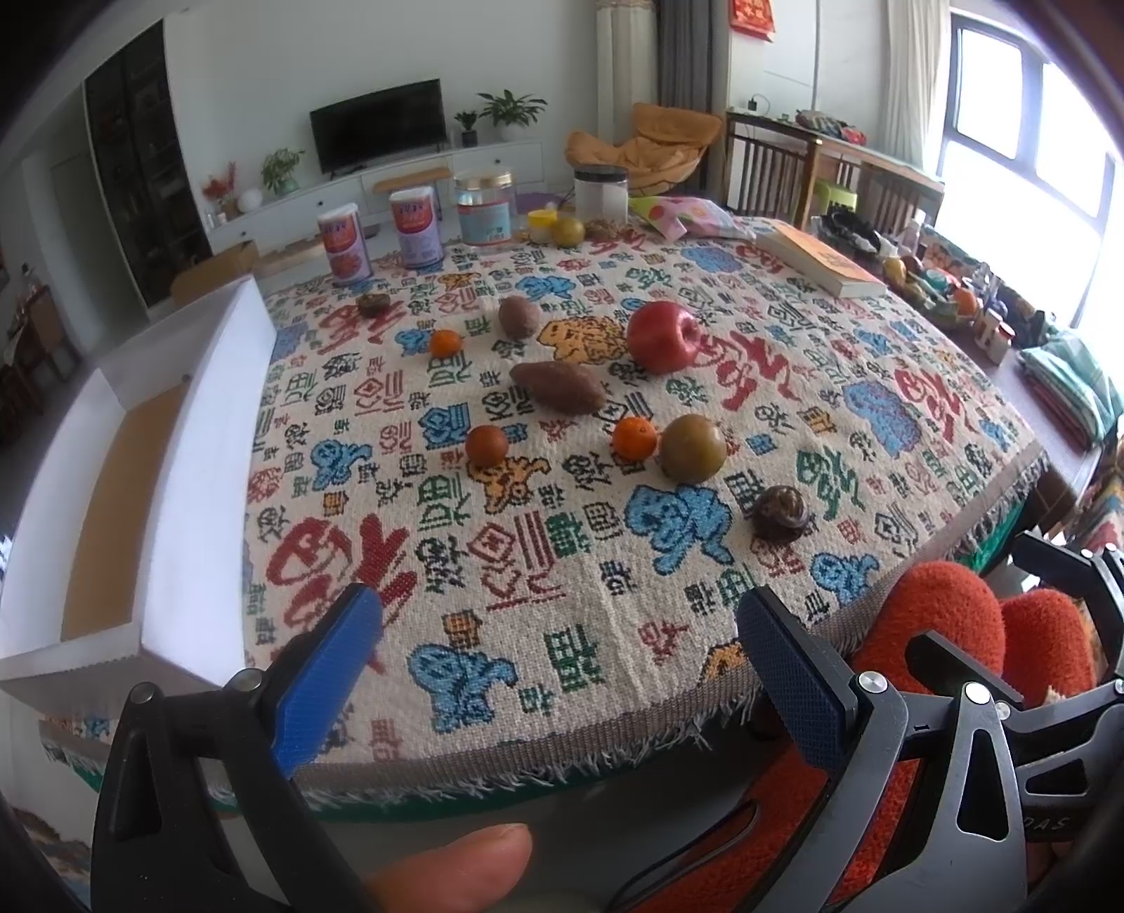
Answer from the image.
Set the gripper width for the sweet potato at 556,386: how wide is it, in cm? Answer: 4.1cm
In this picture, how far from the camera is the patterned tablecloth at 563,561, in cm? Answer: 27.3cm
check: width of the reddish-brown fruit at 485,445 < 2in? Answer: Yes
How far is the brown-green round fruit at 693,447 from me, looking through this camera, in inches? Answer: 11.4in
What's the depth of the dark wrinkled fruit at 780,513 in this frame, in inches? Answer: 10.4in
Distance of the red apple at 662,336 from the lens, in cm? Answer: 35.2cm
